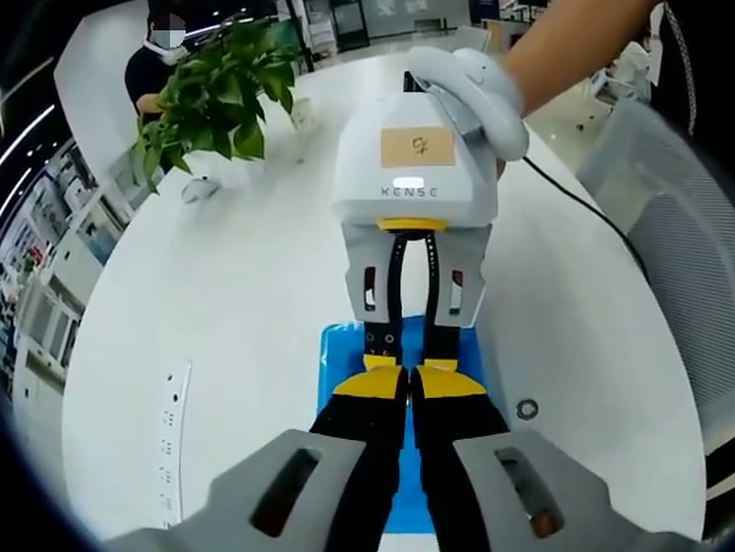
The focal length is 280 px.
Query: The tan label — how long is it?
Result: Approx. 2.6 cm.
